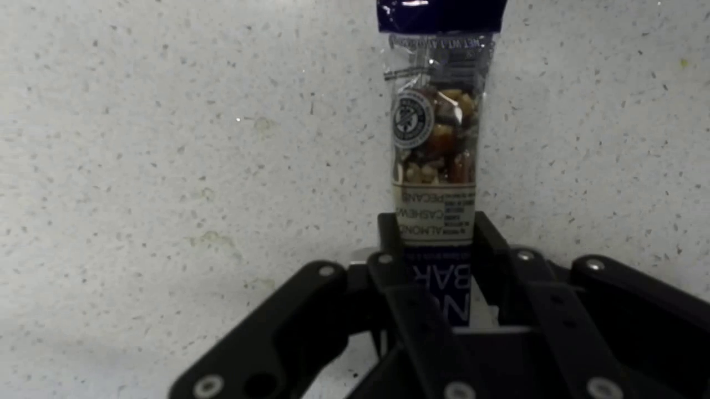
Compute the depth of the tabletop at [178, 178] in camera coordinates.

Seen from the camera, the tabletop at [178, 178] lies at a depth of 19.2 centimetres.

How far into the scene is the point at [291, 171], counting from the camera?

Measured from the camera, the point at [291, 171] is 19.3 centimetres away.

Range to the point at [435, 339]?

Relative to the camera, the point at [435, 339] sits at a depth of 8.3 centimetres.

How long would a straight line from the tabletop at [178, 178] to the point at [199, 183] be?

The Euclidean distance from the tabletop at [178, 178] to the point at [199, 183] measures 1.0 centimetres.

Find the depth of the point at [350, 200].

The point at [350, 200] is at a depth of 19.6 centimetres.

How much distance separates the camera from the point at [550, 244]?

The range from the camera to the point at [550, 244] is 20.1 centimetres.

